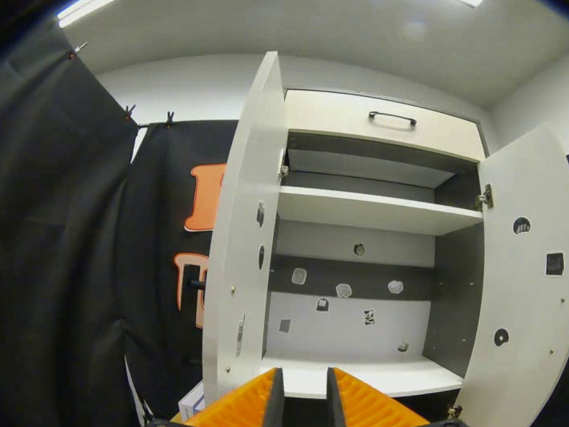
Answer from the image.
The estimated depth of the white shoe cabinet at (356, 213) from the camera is 59.4 cm.
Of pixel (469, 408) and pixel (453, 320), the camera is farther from pixel (453, 320).
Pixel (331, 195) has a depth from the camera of 49.5 cm.
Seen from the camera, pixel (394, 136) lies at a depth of 53.5 cm.
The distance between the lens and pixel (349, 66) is 176.7 cm.
